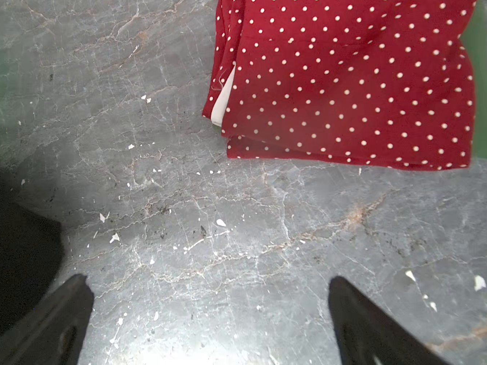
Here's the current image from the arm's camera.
Query: Does the red polka-dot skirt seen at (346, 54) lie closer than 300 mm to the tips of the claw? True or false?
Result: true
Query: Does the dark green skirt seen at (482, 81) lie closer than 100 mm to the tips of the claw? True or false?
Result: false
